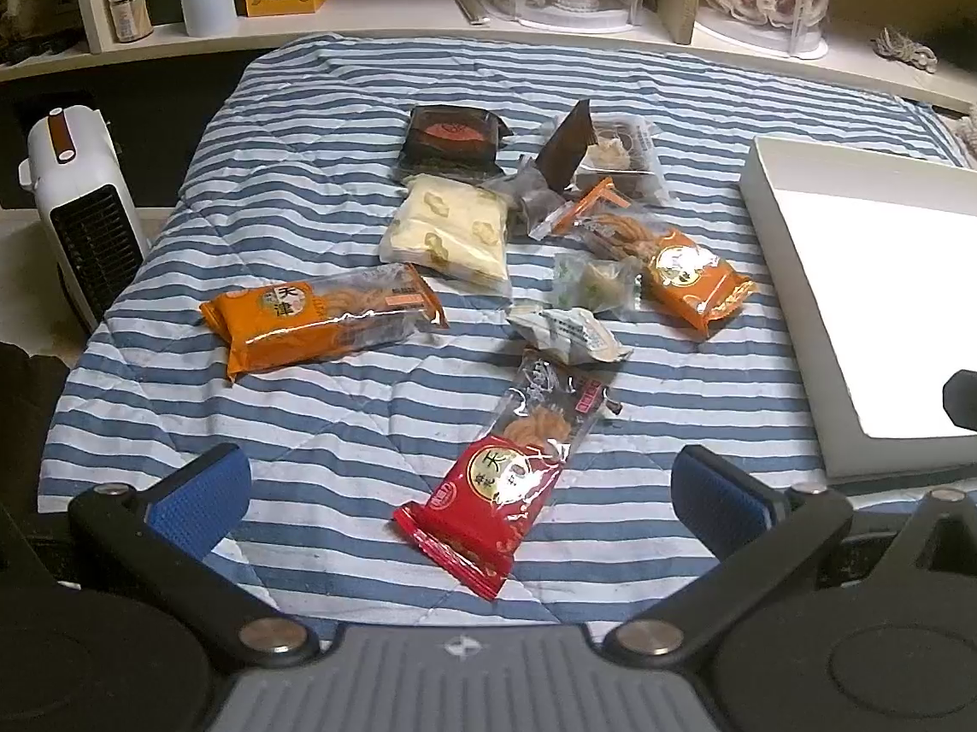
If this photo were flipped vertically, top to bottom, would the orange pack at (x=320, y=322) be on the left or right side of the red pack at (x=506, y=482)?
left

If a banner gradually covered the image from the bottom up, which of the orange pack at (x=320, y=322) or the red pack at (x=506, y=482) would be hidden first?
the red pack

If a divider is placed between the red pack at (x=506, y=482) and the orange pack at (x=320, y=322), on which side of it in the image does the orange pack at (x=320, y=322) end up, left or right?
left

